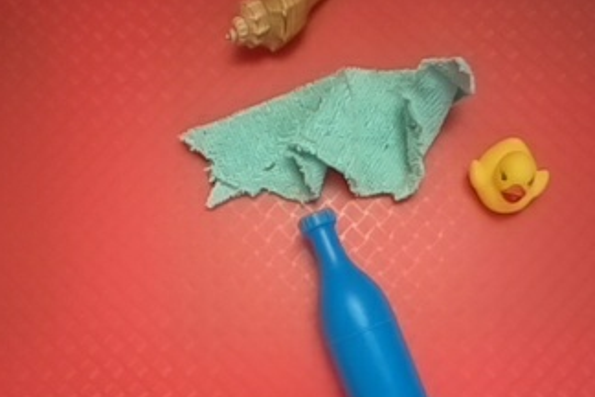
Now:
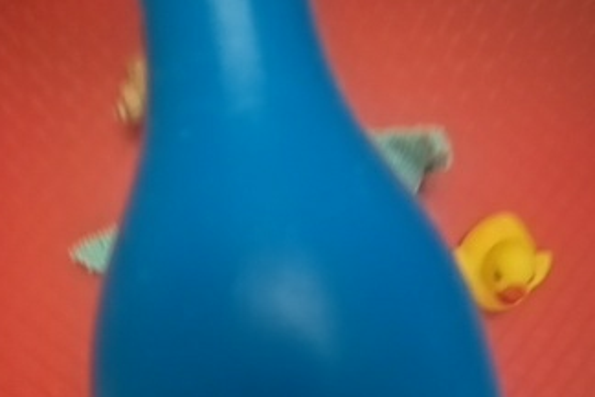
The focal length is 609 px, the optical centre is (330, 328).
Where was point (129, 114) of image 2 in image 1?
[237, 37]
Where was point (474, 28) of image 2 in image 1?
[502, 5]
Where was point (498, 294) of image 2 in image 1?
[504, 194]
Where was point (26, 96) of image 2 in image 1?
[159, 26]
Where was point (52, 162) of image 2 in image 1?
[172, 74]
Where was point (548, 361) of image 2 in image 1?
[544, 263]
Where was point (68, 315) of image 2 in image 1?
[170, 187]
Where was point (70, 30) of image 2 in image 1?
out of view
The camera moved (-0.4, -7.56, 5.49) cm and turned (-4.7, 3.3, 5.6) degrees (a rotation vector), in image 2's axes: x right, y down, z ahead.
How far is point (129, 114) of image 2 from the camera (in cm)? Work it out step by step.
Same point in image 1: (237, 37)
Lens distortion: small
Corrected for the turn = (237, 37) rotated by (4.7, -3.3, -5.6) degrees = (164, -18)
Disparity in y = -18 - 114 = -132 px
Pixels from centre = -18 - 328 = -346 px
Depth = (focal length × move down - pixels from centre × move ahead) / disparity = (609 × (-7.56) - (-346) × 5.49) / (-132) = (-4604.04 - (-1899.54)) / (-132) = -2704.5 / (-132) = 20.5 cm
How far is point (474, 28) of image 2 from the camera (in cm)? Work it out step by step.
Same point in image 1: (502, 5)
Lens distortion: too large to triangulate
Depth ≈ 22.8 cm
